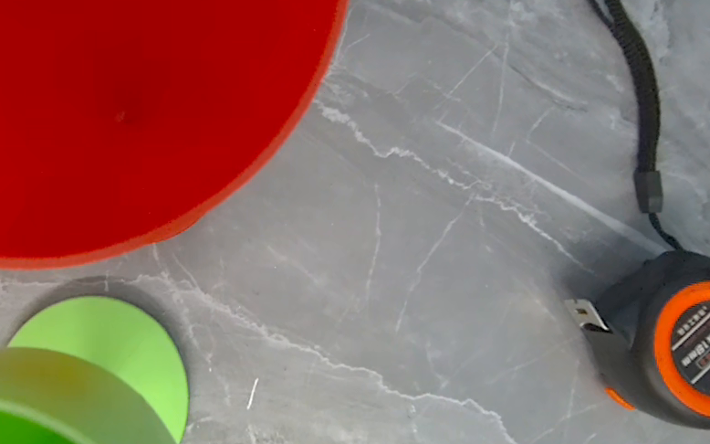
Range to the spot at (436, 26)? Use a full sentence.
Seen from the camera, the spot at (436, 26) lies at a depth of 26.9 cm.
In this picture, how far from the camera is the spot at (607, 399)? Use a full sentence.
From where the picture was taken, the spot at (607, 399) is about 28.5 cm away.
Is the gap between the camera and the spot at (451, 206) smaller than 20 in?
yes
